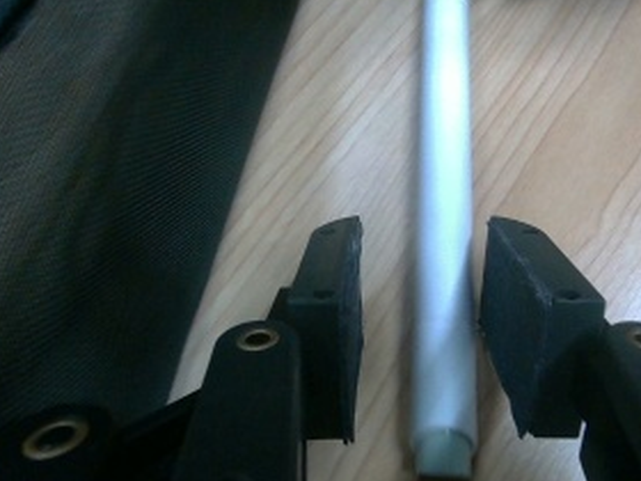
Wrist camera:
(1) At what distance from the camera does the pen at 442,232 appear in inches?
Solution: 3.7 inches.
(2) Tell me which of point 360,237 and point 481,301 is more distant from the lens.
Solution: Point 360,237.
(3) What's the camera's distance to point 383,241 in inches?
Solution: 4.7 inches.
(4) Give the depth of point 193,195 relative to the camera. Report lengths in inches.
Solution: 4.8 inches.
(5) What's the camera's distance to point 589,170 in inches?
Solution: 4.6 inches.
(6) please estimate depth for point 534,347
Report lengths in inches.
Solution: 2.7 inches.
